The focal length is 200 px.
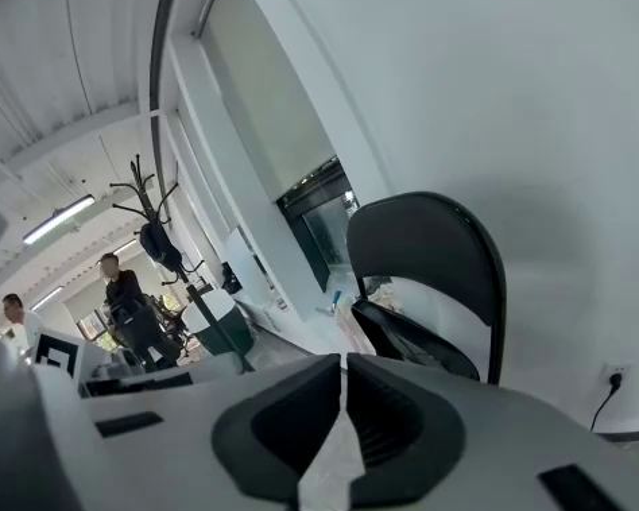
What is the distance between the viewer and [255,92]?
834 mm

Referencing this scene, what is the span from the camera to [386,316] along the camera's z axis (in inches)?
18.18

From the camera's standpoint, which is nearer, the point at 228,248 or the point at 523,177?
the point at 523,177

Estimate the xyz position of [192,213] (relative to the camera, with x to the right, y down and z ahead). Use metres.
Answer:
(-2.234, -0.721, 3.279)

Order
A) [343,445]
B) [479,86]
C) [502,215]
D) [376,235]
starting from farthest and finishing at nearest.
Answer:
1. [343,445]
2. [376,235]
3. [502,215]
4. [479,86]

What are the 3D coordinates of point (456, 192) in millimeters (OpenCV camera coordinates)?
(264, -125, 336)

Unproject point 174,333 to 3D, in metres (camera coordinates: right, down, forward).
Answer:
(-1.844, 0.974, 2.237)

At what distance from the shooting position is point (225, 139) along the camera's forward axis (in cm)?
107.3

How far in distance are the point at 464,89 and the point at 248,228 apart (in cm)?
109.9

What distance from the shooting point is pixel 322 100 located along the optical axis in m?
0.434

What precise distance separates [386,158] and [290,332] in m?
1.520

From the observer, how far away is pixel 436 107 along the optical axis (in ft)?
0.934

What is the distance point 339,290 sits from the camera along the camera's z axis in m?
1.218

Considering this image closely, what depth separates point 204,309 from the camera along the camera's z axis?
3.616ft

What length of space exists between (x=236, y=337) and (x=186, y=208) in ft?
8.076

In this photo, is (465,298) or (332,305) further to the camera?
(332,305)

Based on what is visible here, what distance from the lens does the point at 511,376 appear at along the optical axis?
1.275ft

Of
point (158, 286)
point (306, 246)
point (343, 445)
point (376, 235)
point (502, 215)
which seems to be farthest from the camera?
point (158, 286)

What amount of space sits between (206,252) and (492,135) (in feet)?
12.686

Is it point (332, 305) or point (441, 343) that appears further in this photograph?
point (332, 305)

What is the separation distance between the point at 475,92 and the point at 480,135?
0.075 meters

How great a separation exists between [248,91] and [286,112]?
330 millimetres

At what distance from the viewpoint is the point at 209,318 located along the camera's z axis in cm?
111.1
